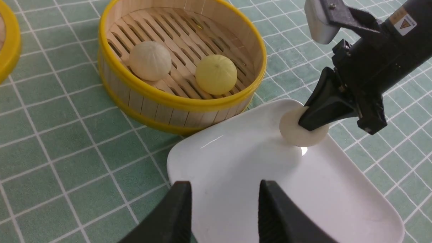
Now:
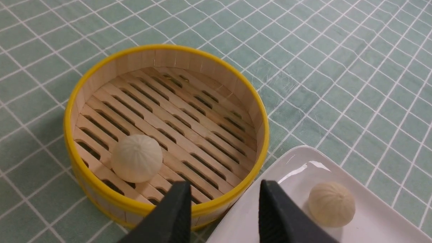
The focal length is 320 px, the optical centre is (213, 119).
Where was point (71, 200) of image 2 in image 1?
[89, 83]
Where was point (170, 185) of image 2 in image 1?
[171, 91]
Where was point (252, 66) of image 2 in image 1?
[268, 37]
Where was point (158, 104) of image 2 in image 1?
[179, 36]
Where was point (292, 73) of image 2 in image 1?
[303, 52]
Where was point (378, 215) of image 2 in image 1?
[345, 173]
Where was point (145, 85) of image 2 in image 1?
[173, 20]
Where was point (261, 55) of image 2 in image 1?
[280, 31]
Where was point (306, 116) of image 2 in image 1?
[305, 86]
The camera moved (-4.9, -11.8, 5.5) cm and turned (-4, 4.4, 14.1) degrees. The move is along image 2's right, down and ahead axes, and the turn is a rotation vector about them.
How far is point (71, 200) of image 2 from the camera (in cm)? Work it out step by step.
In image 1: (89, 83)
Lens distortion: small
With the camera's turn undone = (89, 83) rotated by (4, -4.4, -14.1) degrees = (51, 95)
Parallax in y = 95 − 200 = -105 px
Pixels from centre = 95 − 119 = -24 px
Depth = (focal length × move down − pixels from centre × move ahead) / parallax = (320 × (-11.8) − (-24) × 5.5) / (-105) = (-3776 − (-132)) / (-105) = -3644 / (-105) = 34.7 cm
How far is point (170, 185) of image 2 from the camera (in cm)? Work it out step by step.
In image 1: (171, 91)
Lens distortion: small
With the camera's turn undone = (171, 91) rotated by (4, -4.4, -14.1) degrees = (137, 82)
Parallax in y = 82 − 185 = -103 px
Pixels from centre = 82 − 119 = -37 px
Depth = (focal length × move down − pixels from centre × move ahead) / parallax = (320 × (-11.8) − (-37) × 5.5) / (-103) = (-3776 − (-203.5)) / (-103) = -3572.5 / (-103) = 34.7 cm
